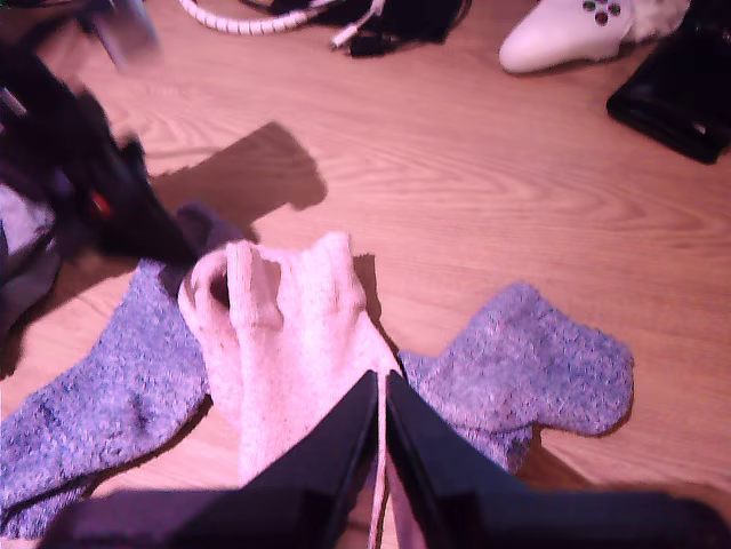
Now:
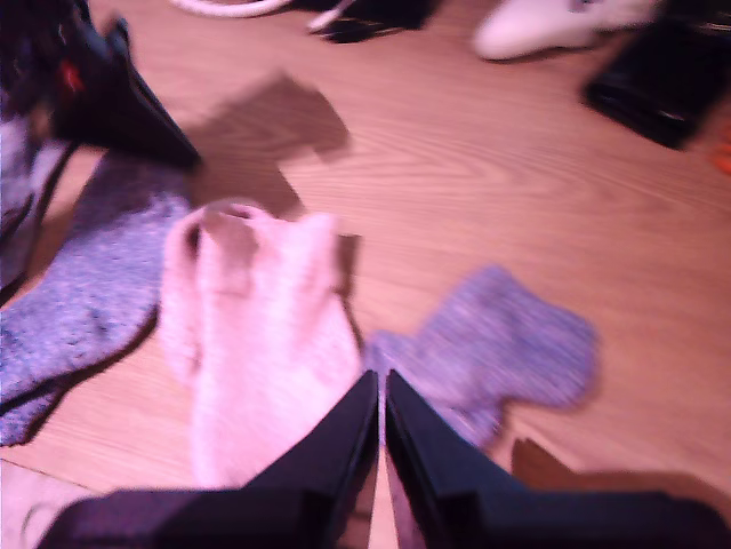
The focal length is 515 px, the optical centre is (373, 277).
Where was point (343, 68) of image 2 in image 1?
[365, 83]
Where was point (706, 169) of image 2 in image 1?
out of view
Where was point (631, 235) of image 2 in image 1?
[661, 251]
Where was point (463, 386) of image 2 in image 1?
[489, 408]
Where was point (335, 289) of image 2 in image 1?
[360, 306]
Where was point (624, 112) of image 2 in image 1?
[652, 126]
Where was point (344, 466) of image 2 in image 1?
on the gripper
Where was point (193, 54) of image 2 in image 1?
[217, 71]
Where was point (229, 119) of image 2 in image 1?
[252, 136]
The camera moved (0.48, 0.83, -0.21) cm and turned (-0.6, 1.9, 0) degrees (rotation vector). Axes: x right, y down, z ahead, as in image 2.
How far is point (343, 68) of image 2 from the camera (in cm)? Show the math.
Match in image 1: (365, 83)
Lens distortion: small
Corrected for the turn = (365, 83) rotated by (0.6, -1.9, 0) degrees = (348, 77)
Parallax in y = 77 - 68 = 9 px, too small to triangulate
Depth ≈ 46.0 cm
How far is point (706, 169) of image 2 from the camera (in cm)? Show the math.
Match in image 1: out of view, so can't triangulate
Depth ≈ 38.9 cm
